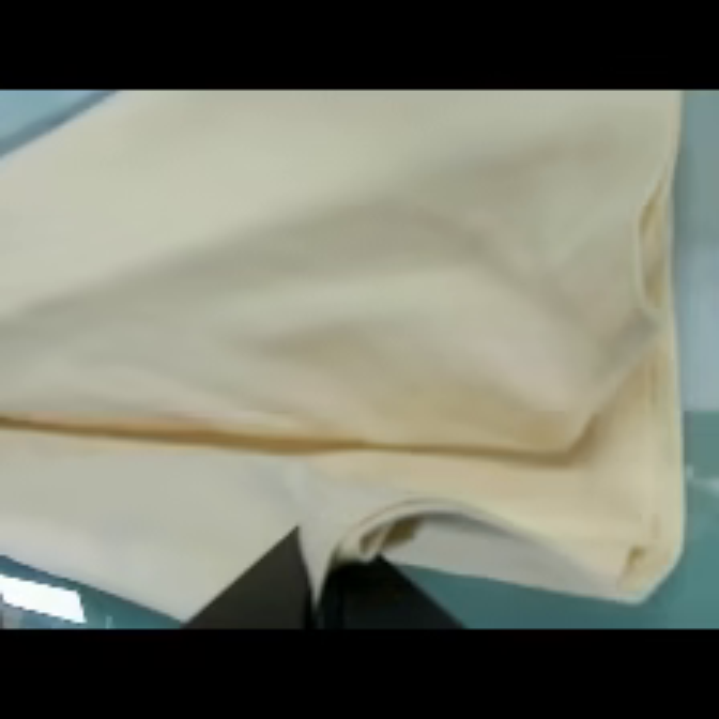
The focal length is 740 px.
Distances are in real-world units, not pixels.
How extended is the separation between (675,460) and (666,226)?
2.70 inches

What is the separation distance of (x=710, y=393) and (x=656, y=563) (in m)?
0.056

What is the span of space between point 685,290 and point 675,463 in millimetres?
51

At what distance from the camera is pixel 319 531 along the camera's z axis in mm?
188

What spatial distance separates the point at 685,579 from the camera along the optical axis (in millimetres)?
223

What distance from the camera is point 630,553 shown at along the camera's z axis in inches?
9.05

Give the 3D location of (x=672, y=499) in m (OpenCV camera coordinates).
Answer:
(0.108, 0.030, 0.222)

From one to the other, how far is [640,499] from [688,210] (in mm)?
86

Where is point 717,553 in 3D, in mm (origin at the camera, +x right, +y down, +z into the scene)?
(118, 45, 216)

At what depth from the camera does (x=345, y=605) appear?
15.3 cm

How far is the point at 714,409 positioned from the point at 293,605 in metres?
0.140

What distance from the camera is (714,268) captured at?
202mm

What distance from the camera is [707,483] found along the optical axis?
0.214 meters

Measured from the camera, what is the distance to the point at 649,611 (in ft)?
0.759

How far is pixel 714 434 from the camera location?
0.211 meters

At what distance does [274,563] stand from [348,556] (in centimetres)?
1.8

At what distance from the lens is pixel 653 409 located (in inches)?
8.70

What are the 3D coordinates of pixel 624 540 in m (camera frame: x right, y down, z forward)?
(0.098, 0.044, 0.230)
